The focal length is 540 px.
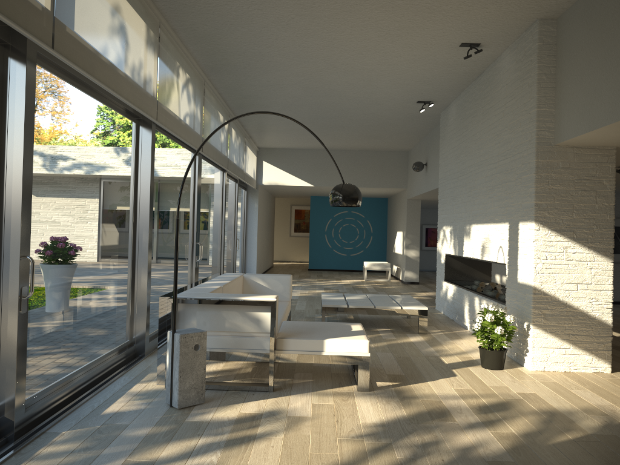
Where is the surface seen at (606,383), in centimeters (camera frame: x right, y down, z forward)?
(237, 126, 428)

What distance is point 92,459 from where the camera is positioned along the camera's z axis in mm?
2635

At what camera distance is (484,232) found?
6.00 meters

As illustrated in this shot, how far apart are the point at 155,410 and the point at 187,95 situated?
3.63m

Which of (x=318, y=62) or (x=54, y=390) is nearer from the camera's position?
(x=54, y=390)

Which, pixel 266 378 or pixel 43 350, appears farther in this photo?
pixel 266 378

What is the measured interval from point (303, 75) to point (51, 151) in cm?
387

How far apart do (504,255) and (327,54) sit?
2.78 m

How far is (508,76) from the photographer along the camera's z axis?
5.35 m

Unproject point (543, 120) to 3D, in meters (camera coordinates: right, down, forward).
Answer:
(2.02, -0.91, 4.65)

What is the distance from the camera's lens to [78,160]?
3613 mm

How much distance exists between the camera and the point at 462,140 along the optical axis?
7042 millimetres

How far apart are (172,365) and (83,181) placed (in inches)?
55.2

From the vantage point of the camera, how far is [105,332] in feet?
13.6

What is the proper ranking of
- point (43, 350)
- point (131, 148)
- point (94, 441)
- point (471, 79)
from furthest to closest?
point (471, 79) → point (131, 148) → point (43, 350) → point (94, 441)

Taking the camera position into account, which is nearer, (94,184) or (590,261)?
(94,184)

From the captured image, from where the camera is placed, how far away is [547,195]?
4641 millimetres

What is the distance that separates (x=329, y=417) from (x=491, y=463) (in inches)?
39.6

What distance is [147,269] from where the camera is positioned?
15.5 ft

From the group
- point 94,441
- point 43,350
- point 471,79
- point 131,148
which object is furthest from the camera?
point 471,79

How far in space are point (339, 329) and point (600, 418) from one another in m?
1.89

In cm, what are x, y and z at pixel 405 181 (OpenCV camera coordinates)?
(221, -100, 1236)

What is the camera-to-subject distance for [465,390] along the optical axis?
13.0 feet
